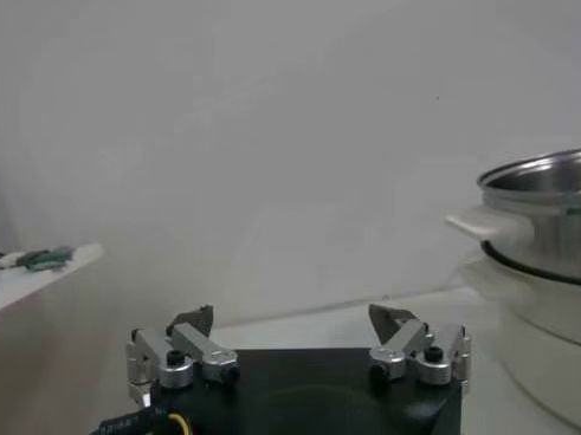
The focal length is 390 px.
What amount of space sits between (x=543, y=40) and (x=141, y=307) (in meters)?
0.81

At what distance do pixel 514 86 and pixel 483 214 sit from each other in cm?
36.9

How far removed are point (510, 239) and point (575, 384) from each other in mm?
137

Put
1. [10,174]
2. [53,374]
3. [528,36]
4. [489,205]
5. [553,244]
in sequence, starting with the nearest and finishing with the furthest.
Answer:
[553,244] < [489,205] < [528,36] < [10,174] < [53,374]

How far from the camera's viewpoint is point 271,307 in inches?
28.16

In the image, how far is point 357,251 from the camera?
27.18 inches

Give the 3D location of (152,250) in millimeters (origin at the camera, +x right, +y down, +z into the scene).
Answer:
(-254, 60, 699)

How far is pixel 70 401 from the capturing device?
763 mm

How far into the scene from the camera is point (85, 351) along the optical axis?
741 mm

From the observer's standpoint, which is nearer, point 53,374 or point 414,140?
point 414,140

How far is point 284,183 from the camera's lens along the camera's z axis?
67.1 centimetres

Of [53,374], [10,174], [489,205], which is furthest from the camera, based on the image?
[53,374]

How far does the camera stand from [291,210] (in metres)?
0.68

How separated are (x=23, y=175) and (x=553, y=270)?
2.599ft

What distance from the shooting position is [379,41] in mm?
624

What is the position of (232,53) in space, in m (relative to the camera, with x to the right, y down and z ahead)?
(-0.095, -0.267, 0.632)

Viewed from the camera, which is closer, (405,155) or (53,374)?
(405,155)

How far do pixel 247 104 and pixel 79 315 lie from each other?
1.675ft

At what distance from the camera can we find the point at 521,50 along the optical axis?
620 millimetres

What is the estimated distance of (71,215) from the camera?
2.263 ft

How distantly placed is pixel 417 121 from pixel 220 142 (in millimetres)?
327

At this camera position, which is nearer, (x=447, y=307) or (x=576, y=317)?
(x=576, y=317)

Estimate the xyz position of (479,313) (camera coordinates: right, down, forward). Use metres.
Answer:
(0.281, 0.143, 0.588)
